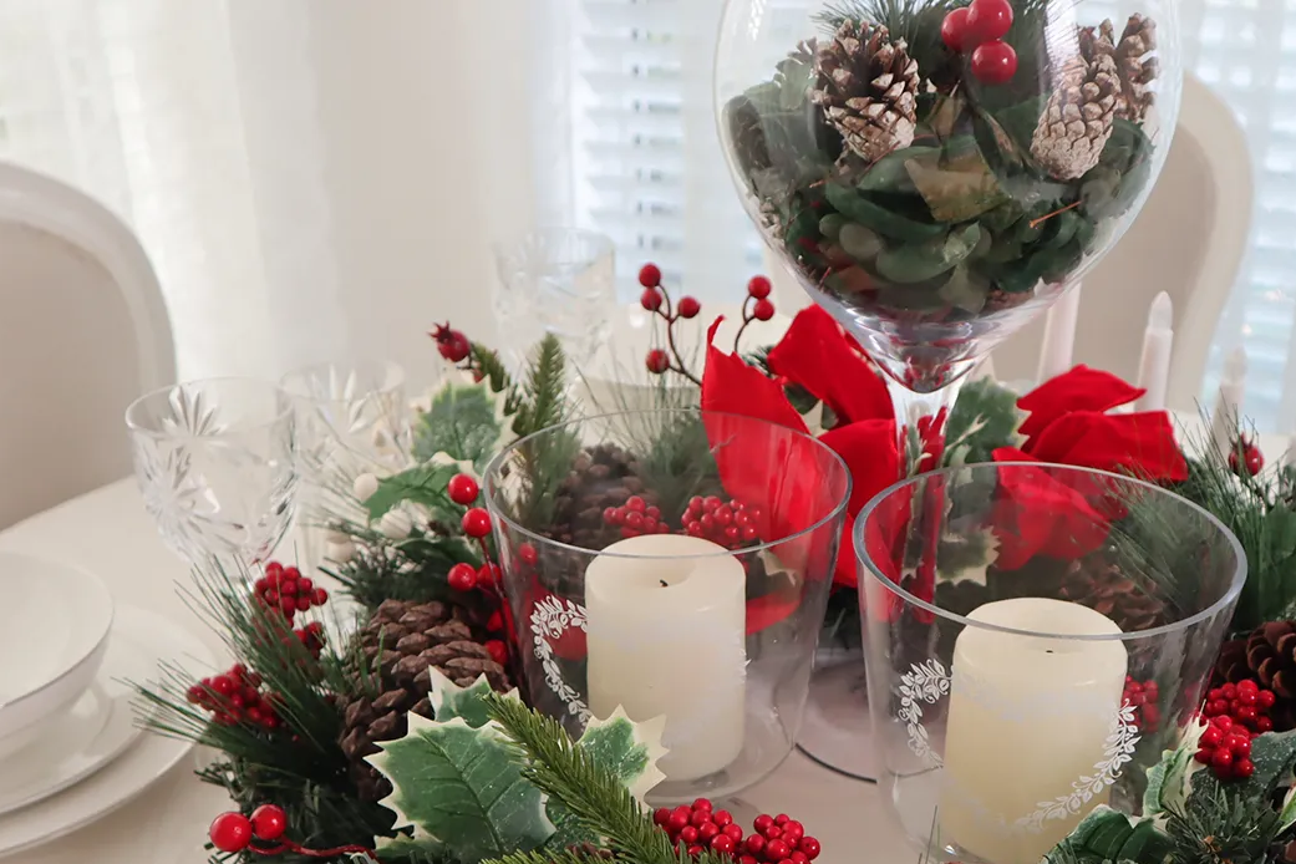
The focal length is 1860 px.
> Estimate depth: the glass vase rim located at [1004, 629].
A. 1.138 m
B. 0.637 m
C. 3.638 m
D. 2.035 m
B
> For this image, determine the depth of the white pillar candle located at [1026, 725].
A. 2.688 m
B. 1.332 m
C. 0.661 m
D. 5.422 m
C
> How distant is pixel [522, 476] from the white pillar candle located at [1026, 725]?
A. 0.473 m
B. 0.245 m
B
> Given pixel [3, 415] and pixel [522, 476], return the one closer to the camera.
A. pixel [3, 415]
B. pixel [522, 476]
B
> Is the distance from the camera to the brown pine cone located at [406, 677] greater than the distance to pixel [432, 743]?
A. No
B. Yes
B
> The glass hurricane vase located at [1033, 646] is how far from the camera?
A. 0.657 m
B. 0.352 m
A
